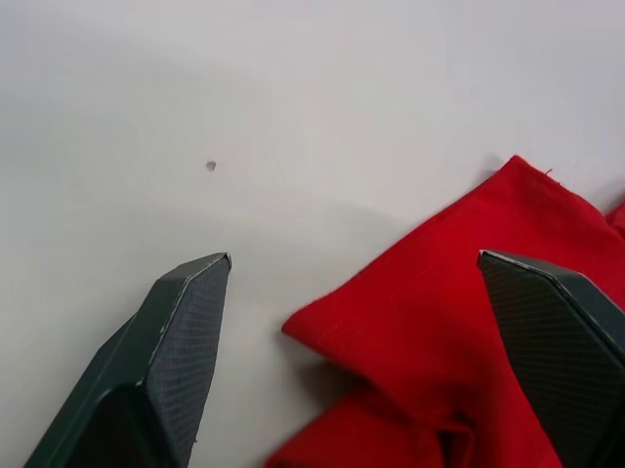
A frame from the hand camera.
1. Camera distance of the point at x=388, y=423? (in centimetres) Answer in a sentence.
From the lens, the point at x=388, y=423 is about 9.0 centimetres away.
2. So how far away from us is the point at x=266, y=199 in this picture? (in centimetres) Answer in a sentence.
From the viewpoint of this photo, the point at x=266, y=199 is 11.6 centimetres away.
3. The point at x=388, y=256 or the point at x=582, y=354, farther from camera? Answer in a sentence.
Between the point at x=388, y=256 and the point at x=582, y=354, the greater distance from the camera belongs to the point at x=388, y=256.
